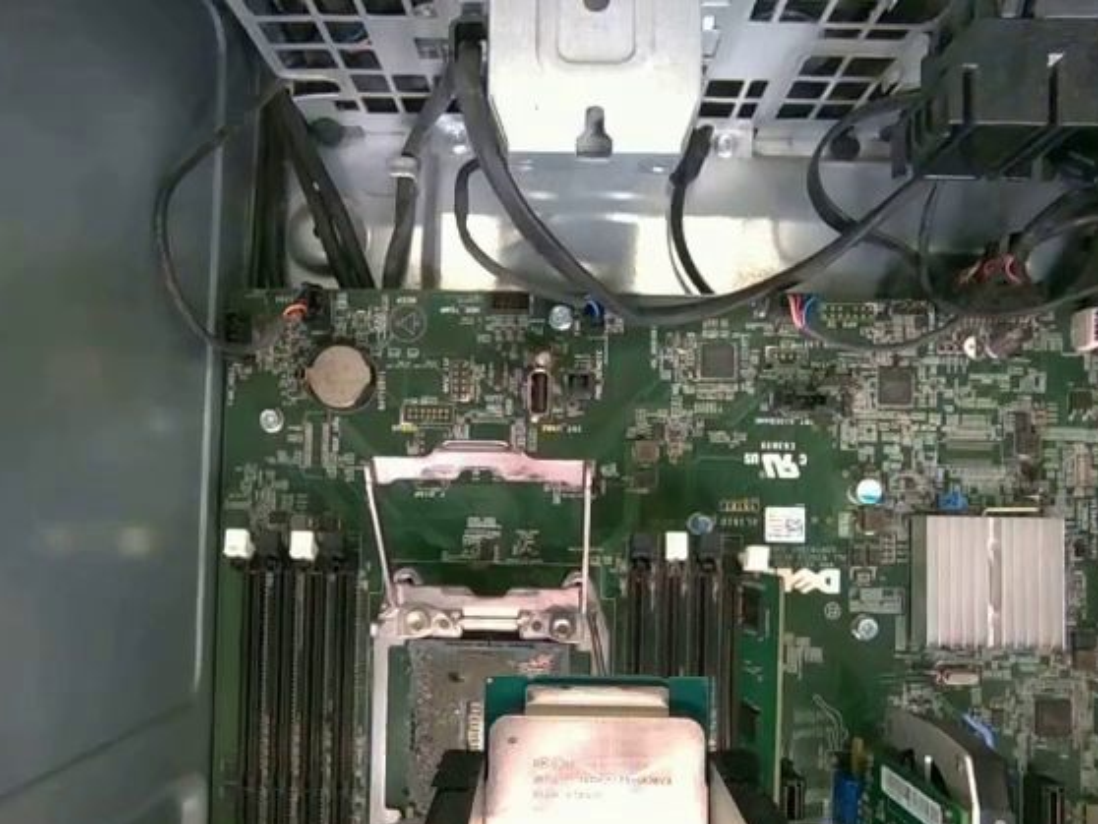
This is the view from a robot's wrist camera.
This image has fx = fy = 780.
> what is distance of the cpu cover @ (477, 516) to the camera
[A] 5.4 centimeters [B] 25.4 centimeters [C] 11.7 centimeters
[B]
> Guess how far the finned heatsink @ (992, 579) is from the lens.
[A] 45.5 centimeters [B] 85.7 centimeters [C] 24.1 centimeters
[C]
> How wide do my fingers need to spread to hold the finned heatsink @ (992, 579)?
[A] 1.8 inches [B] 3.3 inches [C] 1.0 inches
[A]
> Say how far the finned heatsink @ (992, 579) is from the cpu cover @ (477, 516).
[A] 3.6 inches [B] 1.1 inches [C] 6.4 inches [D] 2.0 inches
[C]
